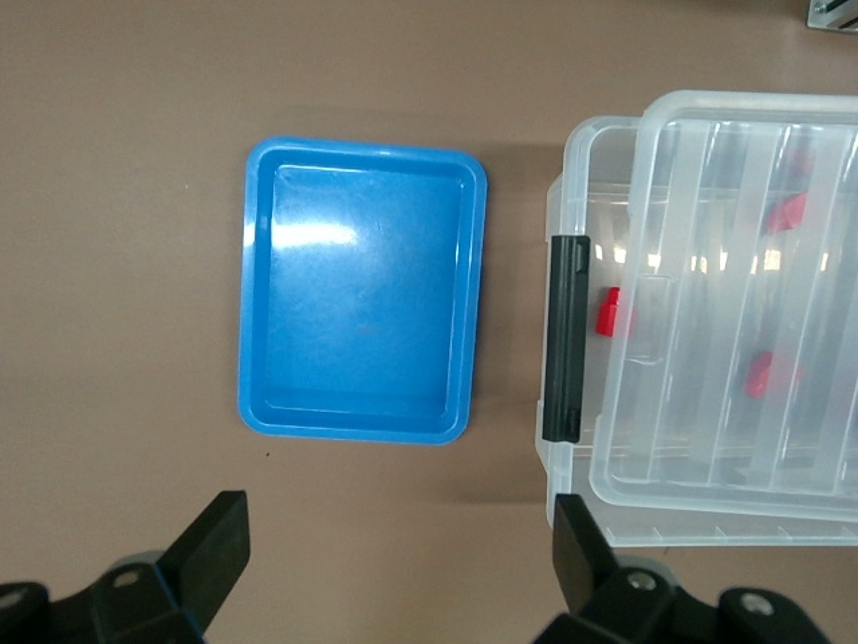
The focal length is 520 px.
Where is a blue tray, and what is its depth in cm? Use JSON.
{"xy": [365, 234], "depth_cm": 59.9}
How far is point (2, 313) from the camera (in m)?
0.589
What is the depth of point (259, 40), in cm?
57.1
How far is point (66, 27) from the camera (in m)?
0.559
